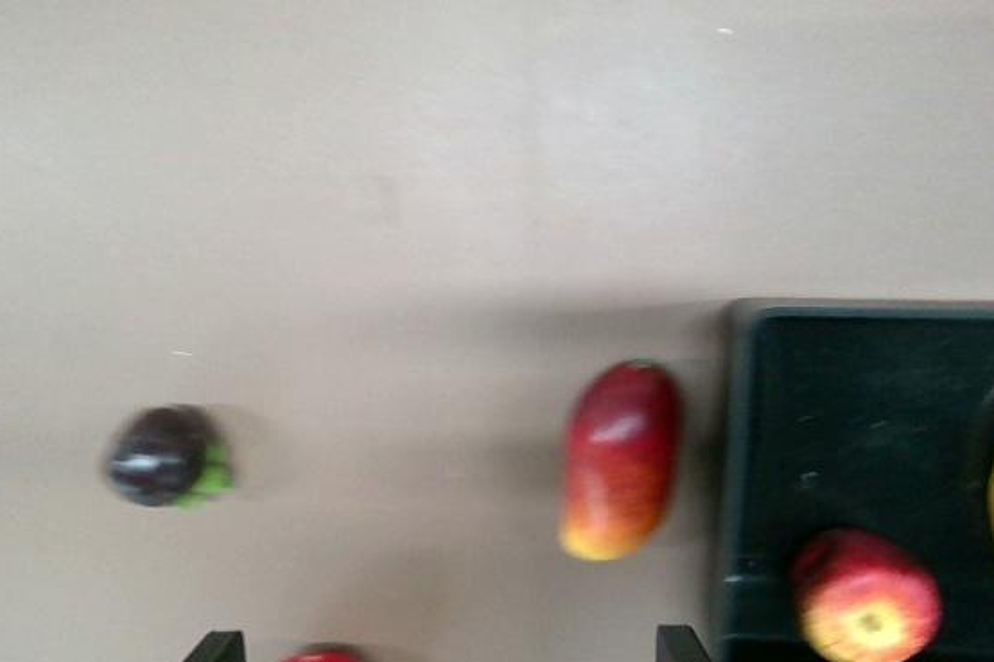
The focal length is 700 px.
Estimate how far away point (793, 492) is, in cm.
41.9
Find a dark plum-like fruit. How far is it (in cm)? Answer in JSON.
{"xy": [164, 458], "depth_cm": 41.7}
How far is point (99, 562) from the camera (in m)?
0.502
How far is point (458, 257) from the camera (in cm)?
40.9
